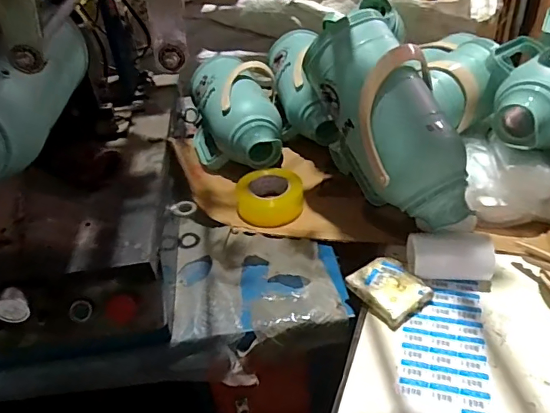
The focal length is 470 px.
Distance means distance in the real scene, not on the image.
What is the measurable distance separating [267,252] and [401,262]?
0.226m

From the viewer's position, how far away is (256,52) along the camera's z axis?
52.46 inches

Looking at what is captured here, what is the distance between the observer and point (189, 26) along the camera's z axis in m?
1.243

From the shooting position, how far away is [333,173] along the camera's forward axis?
98.7 cm

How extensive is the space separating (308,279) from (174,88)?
70.1cm

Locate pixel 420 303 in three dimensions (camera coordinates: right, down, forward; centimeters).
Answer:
(20.9, 13.8, 67.8)

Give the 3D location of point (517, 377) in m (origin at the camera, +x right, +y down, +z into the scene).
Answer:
(0.305, 0.214, 0.596)

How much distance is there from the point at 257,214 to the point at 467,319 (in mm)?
396

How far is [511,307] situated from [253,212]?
0.448 meters

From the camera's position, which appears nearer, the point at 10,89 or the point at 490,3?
the point at 10,89

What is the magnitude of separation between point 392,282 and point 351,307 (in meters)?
0.073

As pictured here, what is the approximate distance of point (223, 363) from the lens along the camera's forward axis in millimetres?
711

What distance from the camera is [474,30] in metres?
1.452

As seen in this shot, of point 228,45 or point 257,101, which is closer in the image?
point 257,101

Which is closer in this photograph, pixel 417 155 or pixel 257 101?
pixel 417 155

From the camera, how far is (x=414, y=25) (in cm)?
126.5

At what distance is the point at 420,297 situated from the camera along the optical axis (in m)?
0.677

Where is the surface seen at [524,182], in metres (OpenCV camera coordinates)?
(0.407, -0.039, 0.765)

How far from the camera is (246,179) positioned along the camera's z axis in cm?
89.3

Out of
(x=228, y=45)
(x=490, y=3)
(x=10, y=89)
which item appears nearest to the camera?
(x=10, y=89)

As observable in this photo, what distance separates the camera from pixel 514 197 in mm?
781

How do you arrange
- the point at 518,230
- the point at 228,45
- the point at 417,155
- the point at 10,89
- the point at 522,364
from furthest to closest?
the point at 228,45 → the point at 518,230 → the point at 417,155 → the point at 522,364 → the point at 10,89

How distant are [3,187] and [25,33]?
0.388 m
